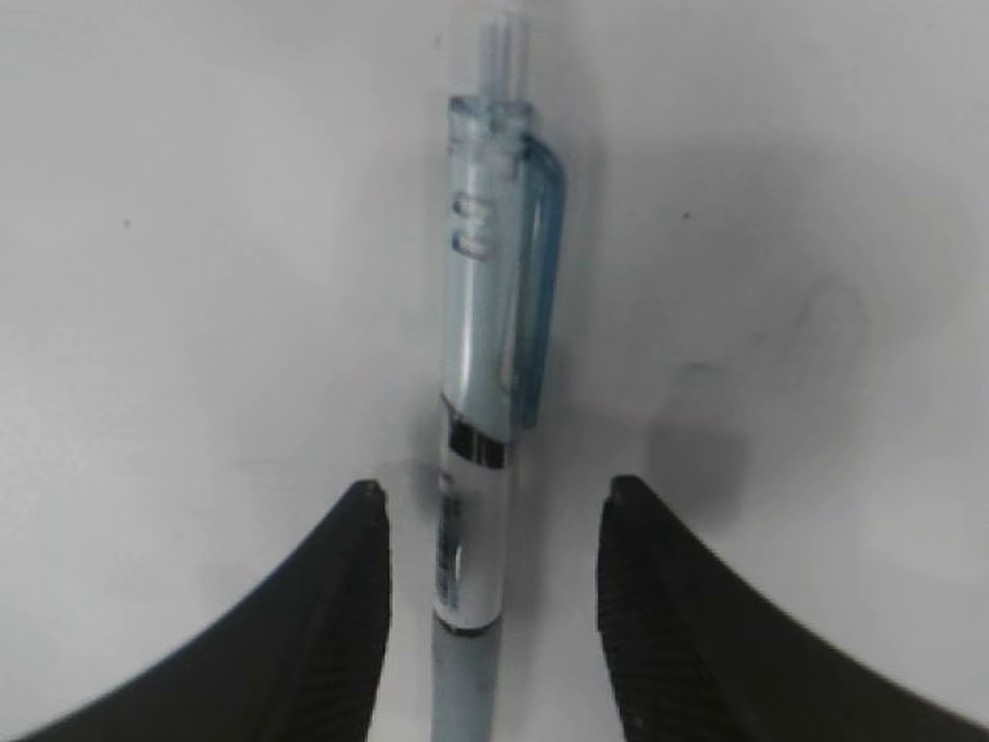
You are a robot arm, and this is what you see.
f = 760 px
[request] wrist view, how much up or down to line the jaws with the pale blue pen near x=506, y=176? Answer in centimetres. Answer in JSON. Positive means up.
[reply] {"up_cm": 5.3}
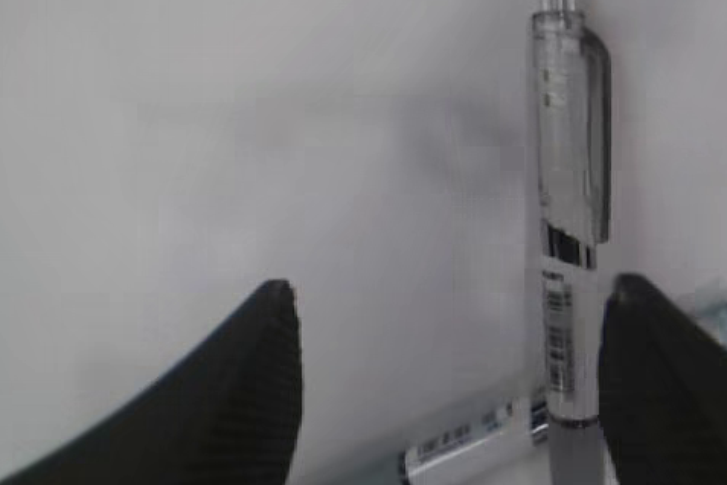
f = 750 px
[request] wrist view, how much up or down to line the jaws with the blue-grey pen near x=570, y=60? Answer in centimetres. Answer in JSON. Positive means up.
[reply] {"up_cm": 2.6}
